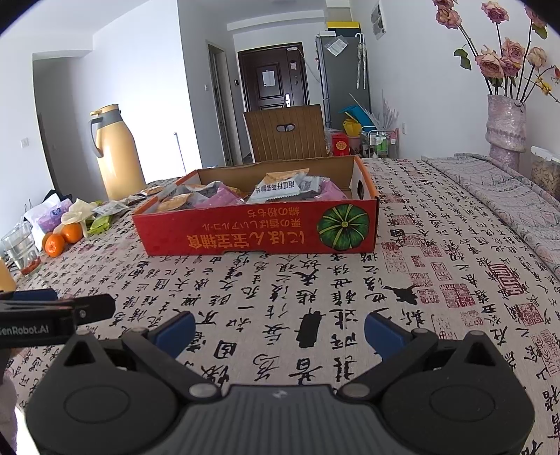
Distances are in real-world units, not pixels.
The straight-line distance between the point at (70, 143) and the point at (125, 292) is 407 cm.
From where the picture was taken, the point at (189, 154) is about 270 cm away.
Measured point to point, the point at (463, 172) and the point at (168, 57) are 300 cm apart.
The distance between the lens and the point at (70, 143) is 262 cm.
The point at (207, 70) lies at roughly 274 cm from the camera.
